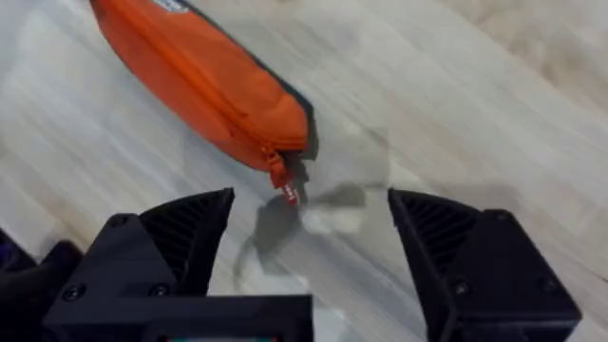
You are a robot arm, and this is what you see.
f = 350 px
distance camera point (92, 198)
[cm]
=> 34.8 centimeters
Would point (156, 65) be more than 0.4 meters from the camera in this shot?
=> no
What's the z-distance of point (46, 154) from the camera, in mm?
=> 355 millimeters
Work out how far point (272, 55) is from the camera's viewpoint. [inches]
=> 13.1 inches
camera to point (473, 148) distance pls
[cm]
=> 31.0 centimeters
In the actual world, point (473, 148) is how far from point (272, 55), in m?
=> 0.204 meters
